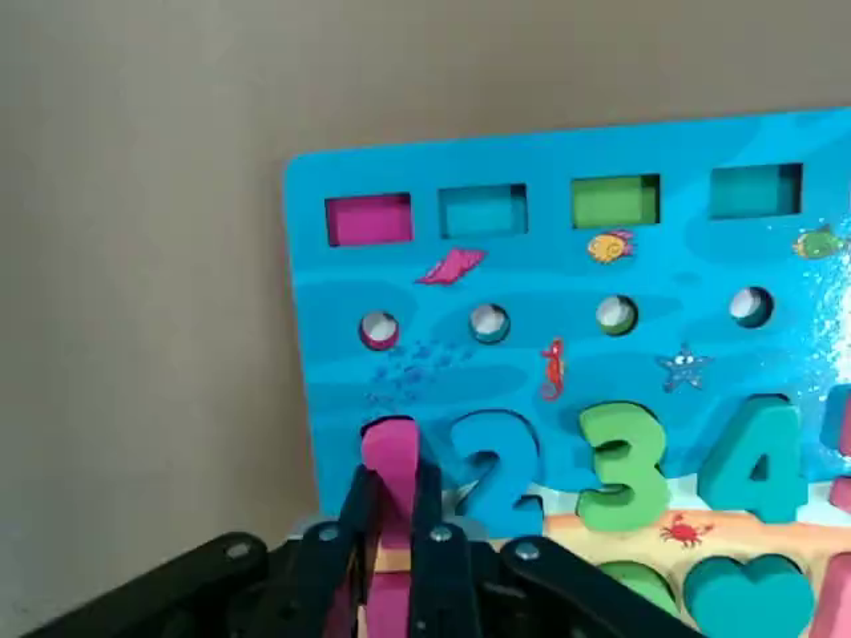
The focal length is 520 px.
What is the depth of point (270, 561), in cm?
10.9
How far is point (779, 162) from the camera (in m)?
0.152
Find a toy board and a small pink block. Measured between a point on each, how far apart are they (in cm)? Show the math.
Toy board: pixel (601, 313), depth ≈ 16.4 cm
Small pink block: pixel (391, 441), depth ≈ 16.1 cm
Gap in the image plane ≈ 7.8 cm
Depth gap = 16.4 - 16.1 = 0.3 cm
Straight-line distance = √(gap in the image plane² + depth gap²) = √(7.8² + 0.3²) = 7.8 cm
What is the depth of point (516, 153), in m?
0.155
